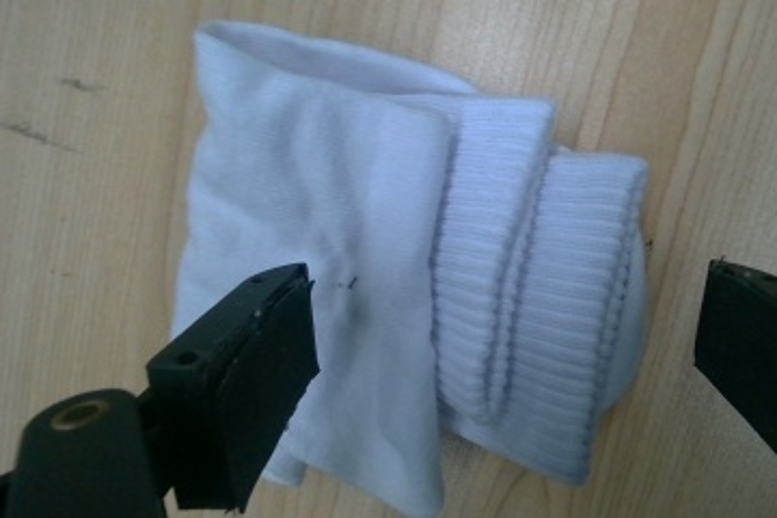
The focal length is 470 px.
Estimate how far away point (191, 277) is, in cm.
11.2
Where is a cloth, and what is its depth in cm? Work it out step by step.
Location: (389, 178)
Opposite edges: (183, 257), (643, 295)
Size in the image = √((643 − 183)² + (295 − 257)²) = 462 px
Physical size ≈ 10.8 cm
Distance = focal length × physical size / size in the image = 470 × 10.8 / 462 = 11.0 cm
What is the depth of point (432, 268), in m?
0.10
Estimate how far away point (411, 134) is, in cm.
9.8
